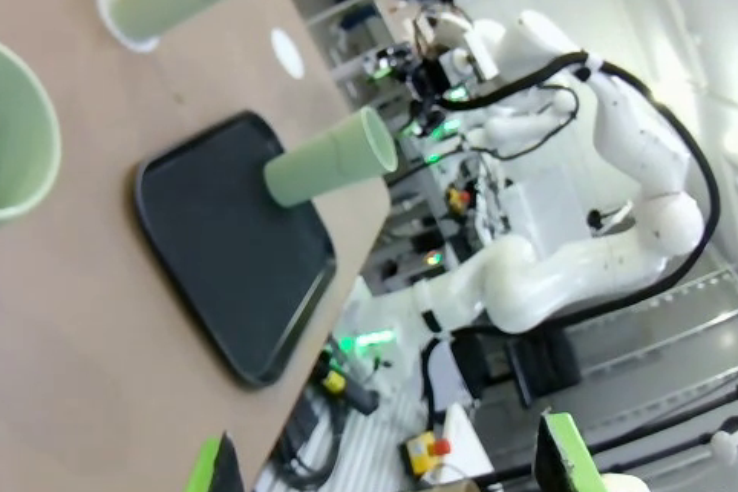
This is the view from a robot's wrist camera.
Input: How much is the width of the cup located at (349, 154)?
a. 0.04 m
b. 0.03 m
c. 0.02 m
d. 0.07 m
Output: d
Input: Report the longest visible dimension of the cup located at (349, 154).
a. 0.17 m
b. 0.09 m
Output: a
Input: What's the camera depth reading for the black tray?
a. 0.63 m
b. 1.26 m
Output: a
